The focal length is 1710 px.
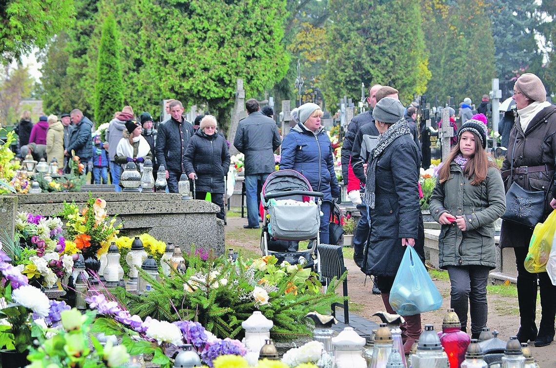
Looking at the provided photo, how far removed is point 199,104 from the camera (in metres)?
59.3

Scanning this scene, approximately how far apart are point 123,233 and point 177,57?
41334 millimetres

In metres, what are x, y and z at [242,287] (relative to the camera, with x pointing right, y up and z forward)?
(-0.23, -0.66, 10.93)

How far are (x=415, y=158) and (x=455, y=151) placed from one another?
14.6 inches

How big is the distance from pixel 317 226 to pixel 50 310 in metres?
7.94

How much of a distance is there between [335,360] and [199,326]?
3.63 feet

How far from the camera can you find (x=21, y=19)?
2720 cm

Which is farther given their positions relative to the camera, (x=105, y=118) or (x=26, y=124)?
(x=105, y=118)

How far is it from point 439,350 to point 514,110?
15.7 metres

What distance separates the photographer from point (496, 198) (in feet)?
39.0

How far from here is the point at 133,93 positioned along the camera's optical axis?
71125 millimetres

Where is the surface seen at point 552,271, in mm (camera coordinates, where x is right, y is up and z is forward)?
(1949, -619, 12109)

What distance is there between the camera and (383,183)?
12.0 m

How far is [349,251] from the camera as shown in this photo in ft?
78.4

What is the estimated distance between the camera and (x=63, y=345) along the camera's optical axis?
540 cm

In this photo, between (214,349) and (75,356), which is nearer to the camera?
(75,356)

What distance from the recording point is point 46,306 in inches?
304

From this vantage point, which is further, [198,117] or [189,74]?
[189,74]

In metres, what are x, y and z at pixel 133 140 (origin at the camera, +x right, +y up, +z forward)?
(-2.15, 0.65, 25.34)

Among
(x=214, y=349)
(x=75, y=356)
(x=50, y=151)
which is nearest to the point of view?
(x=75, y=356)

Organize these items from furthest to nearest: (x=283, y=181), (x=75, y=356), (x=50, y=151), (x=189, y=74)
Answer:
(x=189, y=74)
(x=50, y=151)
(x=283, y=181)
(x=75, y=356)

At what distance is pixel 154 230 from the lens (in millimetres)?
16047

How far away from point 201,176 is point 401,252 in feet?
37.5
